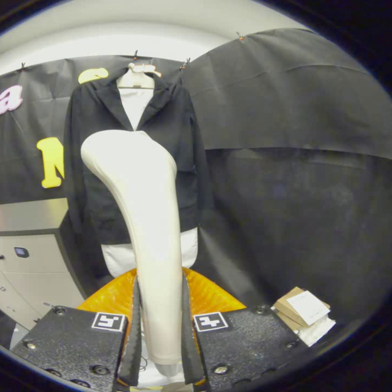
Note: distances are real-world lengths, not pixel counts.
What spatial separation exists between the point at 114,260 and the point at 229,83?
926mm

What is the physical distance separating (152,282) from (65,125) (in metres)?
0.44

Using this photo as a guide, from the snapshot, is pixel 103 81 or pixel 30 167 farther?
pixel 30 167

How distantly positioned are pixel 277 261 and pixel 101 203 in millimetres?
670

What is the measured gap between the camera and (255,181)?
0.67 metres

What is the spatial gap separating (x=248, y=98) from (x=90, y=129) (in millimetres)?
611

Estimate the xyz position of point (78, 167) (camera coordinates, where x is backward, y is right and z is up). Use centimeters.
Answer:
(-33.7, -27.0, 8.0)

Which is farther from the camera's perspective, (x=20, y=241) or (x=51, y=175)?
(x=51, y=175)

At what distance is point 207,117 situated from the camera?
2.654ft

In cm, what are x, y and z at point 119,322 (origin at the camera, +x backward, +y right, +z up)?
(-5.1, -3.0, -6.4)

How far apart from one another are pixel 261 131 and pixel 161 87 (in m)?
0.40

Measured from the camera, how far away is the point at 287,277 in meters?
0.56

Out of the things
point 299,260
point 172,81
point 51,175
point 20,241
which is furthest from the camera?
point 172,81

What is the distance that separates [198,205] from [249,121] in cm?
44.0

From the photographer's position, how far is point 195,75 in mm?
797

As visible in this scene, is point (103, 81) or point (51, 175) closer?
point (103, 81)

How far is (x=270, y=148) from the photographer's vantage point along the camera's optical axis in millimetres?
583

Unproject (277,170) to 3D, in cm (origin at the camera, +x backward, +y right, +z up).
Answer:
(-58.0, 29.8, 10.4)

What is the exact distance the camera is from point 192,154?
0.49 m

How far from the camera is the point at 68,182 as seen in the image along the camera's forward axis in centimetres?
33.3

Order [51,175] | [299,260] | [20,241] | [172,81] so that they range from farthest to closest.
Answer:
[172,81], [51,175], [299,260], [20,241]

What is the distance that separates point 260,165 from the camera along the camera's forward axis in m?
0.64

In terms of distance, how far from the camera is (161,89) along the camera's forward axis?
15.23 inches
